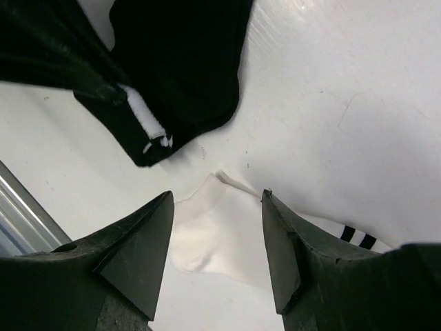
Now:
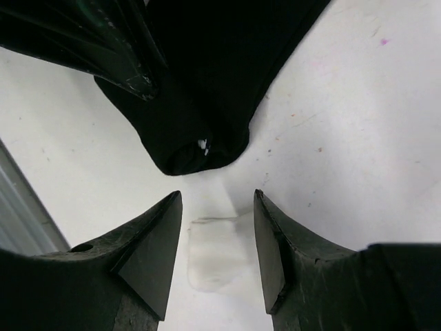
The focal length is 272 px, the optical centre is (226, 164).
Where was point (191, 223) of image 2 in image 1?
hidden
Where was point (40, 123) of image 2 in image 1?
[39, 161]
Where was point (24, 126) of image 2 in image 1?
[31, 168]
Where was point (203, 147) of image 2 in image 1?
moved
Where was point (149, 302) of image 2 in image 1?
on the gripper
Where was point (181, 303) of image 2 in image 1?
[185, 291]
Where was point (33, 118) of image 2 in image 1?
[34, 159]
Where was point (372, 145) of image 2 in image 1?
[271, 89]
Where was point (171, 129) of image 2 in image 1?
moved
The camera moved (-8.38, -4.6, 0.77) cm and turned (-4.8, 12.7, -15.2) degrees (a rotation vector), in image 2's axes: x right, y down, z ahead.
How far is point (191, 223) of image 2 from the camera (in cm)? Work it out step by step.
Match in image 1: hidden, so can't triangulate
Estimated depth ≈ 21.1 cm
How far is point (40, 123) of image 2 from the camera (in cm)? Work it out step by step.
Match in image 1: (39, 161)
Lens distortion: small
Corrected for the turn = (39, 161) rotated by (4.8, -12.7, 15.2) degrees = (-58, 66)
Shift in x = -58 − 40 = -98 px
Pixels from centre = -58 − 226 = -284 px
Depth = (focal length × move right − pixels from centre × move ahead) ÷ shift = (272 × (-8.38) − (-284) × 0.77) ÷ (-98) = (-2279.36 − (-218.68)) ÷ (-98) = -2060.68 ÷ (-98) = 21.0 cm
